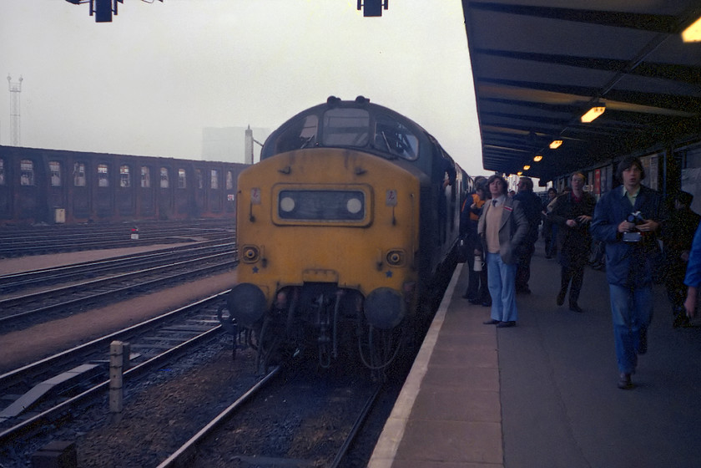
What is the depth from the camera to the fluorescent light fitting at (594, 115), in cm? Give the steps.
Edge pixels: (581, 123), (604, 105)
Real size parallel to the image plane ≈ 44.7 cm
Apparent size = √((604 − 581)² + (123 − 105)²) = 29 px
Focal length ≈ 610 px
Distance from the camera = focal length × real size ÷ apparent size = 610 × 44.7 ÷ 29 = 940.2 cm
